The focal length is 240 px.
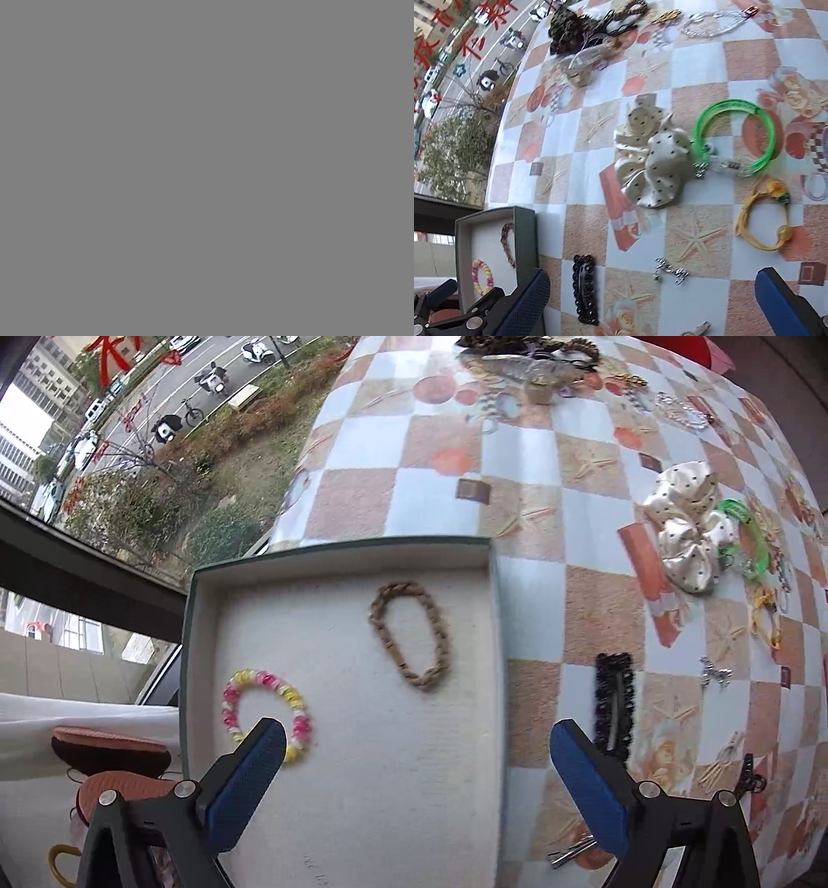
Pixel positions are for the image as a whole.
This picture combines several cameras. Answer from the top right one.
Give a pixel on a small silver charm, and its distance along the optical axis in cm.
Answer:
(670,269), 20.5 cm

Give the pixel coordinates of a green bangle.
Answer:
(733, 135)

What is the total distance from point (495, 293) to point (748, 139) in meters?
0.293

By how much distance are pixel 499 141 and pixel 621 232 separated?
0.309 meters

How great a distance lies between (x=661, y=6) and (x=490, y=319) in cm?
42.0

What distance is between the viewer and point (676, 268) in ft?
0.667

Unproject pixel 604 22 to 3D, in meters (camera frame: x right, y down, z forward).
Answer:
(-0.033, -0.234, 0.337)

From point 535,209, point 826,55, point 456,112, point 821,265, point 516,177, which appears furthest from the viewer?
point 456,112

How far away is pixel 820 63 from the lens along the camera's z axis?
18.2cm

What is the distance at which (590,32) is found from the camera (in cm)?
35.2

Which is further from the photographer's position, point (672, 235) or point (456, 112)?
point (456, 112)

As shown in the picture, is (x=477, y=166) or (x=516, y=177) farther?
(x=477, y=166)

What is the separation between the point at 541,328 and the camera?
253 mm

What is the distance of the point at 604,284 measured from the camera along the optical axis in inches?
9.23

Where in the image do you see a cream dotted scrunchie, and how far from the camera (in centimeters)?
(654,160), 20.5 centimeters

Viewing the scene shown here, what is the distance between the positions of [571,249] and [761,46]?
32.7 cm

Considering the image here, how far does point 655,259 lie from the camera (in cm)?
21.6

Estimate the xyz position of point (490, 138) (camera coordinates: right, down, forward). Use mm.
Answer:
(-2062, -518, 3426)

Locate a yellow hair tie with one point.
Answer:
(767, 217)

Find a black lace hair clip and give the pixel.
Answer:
[586, 289]

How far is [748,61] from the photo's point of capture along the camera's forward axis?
22.6cm

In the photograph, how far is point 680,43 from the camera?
0.280 m
